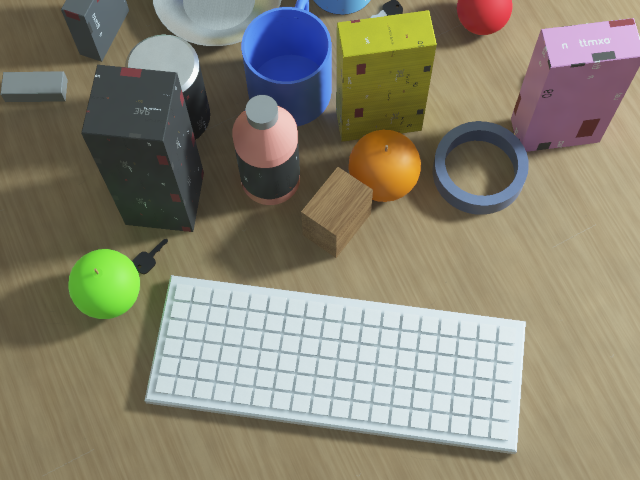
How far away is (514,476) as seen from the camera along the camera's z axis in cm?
96.8

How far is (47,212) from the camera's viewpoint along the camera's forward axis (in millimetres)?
1074

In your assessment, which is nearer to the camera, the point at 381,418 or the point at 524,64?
the point at 381,418

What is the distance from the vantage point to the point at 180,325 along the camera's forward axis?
100.9cm

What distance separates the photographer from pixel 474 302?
103.2cm

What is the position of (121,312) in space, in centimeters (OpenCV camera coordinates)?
(-19.4, 7.1, 100.1)

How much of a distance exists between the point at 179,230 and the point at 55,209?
0.134 metres

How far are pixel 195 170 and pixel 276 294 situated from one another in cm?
15.1

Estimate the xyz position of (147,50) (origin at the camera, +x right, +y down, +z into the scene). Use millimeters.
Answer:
(-172, -189, 1019)

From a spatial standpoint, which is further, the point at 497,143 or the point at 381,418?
the point at 497,143

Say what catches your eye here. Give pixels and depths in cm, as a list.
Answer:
- box [383, 73]: 98.2 cm
- key [390, 9]: 115.9 cm

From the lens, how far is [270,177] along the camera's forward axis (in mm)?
1013

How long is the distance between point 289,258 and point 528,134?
0.278 metres

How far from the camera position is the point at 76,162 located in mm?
1096

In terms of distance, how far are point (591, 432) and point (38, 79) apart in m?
0.684

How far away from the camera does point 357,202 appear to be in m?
1.008

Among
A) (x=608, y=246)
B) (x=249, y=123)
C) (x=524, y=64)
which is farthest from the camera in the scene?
(x=524, y=64)

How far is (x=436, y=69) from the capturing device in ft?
3.720
